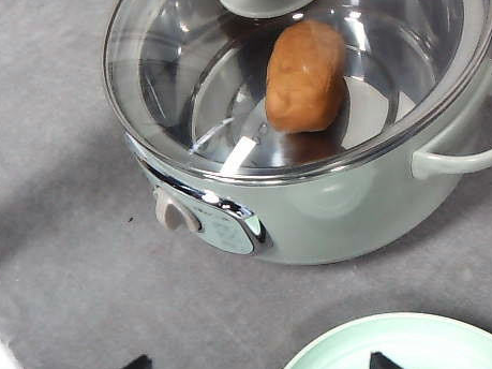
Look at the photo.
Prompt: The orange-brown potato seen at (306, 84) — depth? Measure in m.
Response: 0.327 m

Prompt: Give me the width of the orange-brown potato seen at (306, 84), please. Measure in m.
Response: 0.053 m

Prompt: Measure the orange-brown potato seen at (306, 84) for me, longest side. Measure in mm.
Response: 79 mm

